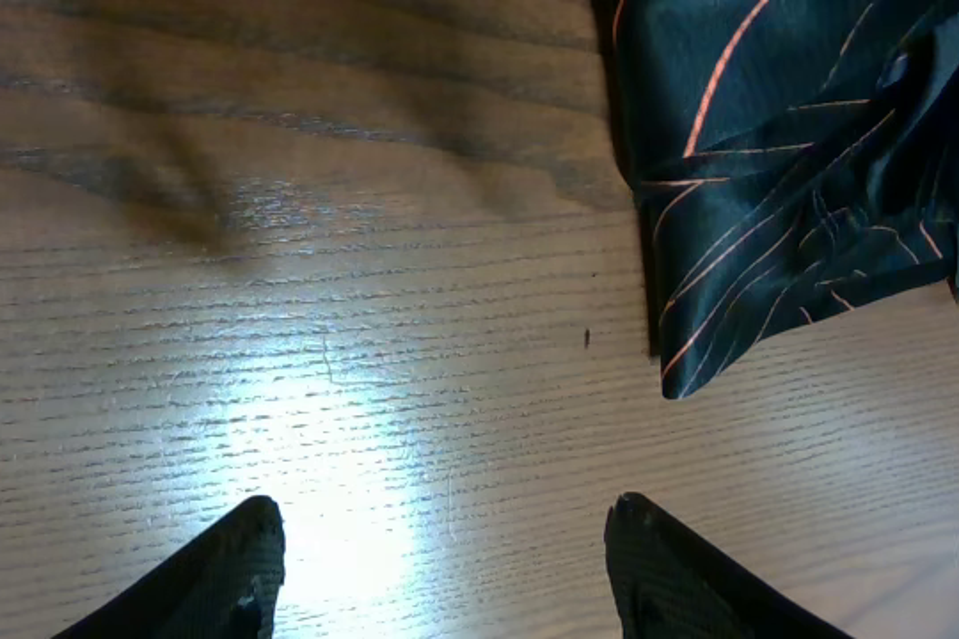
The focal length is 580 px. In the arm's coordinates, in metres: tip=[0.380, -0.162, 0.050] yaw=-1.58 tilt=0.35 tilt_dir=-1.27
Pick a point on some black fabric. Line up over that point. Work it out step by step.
Black fabric: pixel (816, 112)
Going straight down, the gripper lands at: (367, 377)
Error right in the image ≈ 0.121 m
Error up in the image ≈ 0.065 m
Image right, in the arm's axes = (cos(yaw), sin(yaw)) = (cos(-1.58), sin(-1.58)) = (-0.009, -1.000)
Image up, in the arm's axes = (-sin(yaw), cos(yaw)) = (1.000, -0.009)
Move = error right × image right + error up × image up = 0.121 × (-0.009, -1.000) + 0.065 × (1.000, -0.009) = (0.064, -0.122) m
Target = tip + move = (0.380, -0.162) + (0.064, -0.122) = (0.444, -0.284) m
Distance to move = √(0.064² + (-0.122)²) = 0.138 m
Lined up before the move (within 0.02 m)? 0.138 ≥ 0.02, so no
